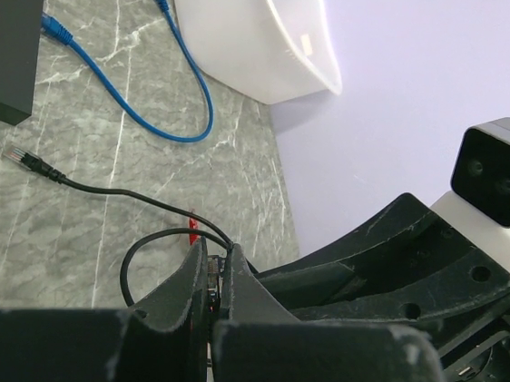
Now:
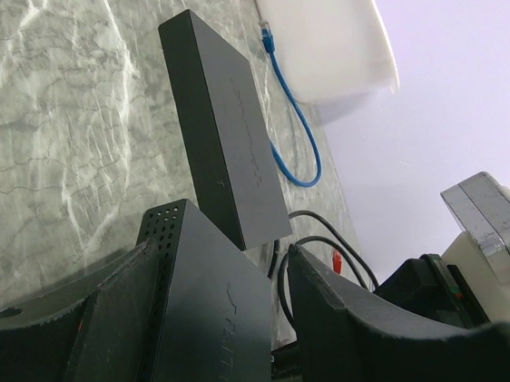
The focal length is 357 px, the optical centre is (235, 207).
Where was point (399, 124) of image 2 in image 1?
[354, 135]
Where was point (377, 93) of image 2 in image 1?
[333, 102]
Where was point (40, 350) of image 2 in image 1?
on the gripper
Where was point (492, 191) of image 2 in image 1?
moved
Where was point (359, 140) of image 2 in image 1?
[313, 150]
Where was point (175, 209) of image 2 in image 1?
out of view
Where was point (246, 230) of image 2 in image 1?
out of view
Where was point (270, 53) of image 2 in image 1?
[164, 12]
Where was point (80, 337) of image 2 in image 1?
on the gripper
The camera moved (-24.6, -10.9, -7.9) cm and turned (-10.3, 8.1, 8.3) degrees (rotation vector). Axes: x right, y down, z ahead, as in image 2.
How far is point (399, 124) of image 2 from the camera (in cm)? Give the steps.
In image 1: (354, 135)
Lens distortion: small
Without the rotation = (354, 135) rotated by (10.3, -8.1, -8.3) degrees = (289, 55)
Disparity in x = 289 - 399 = -110 px
Pixels from centre = 289 - 235 = 54 px
Depth = (focal length * move right - pixels from centre * move ahead) / disparity = (357 * (-24.6) - 54 * (-7.9)) / (-110) = (-8782.2 - (-426.6)) / (-110) = -8355.6 / (-110) = 76.0 cm
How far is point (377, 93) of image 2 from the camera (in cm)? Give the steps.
In image 1: (333, 102)
Lens distortion: small
Without the rotation = (333, 102) rotated by (10.3, -8.1, -8.3) degrees = (264, 21)
Disparity in x = 264 - 377 = -113 px
Pixels from centre = 264 - 235 = 29 px
Depth = (focal length * move right - pixels from centre * move ahead) / disparity = (357 * (-24.6) - 29 * (-7.9)) / (-113) = (-8782.2 - (-229.1)) / (-113) = -8553.1 / (-113) = 75.7 cm
